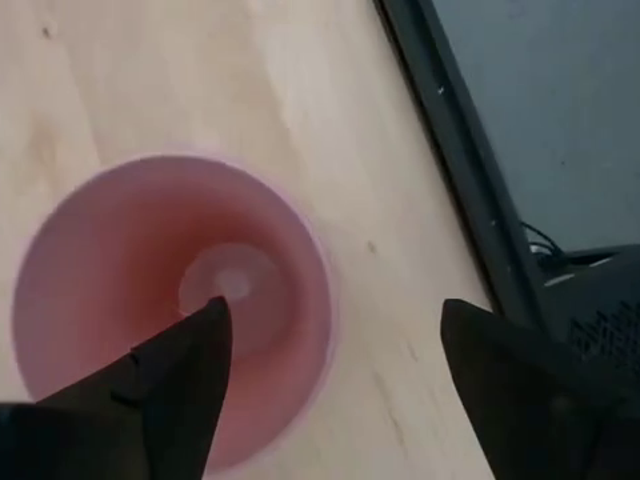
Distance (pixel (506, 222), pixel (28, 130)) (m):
0.229
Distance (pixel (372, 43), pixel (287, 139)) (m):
0.063
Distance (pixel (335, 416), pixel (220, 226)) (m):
0.102
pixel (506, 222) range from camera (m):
0.191
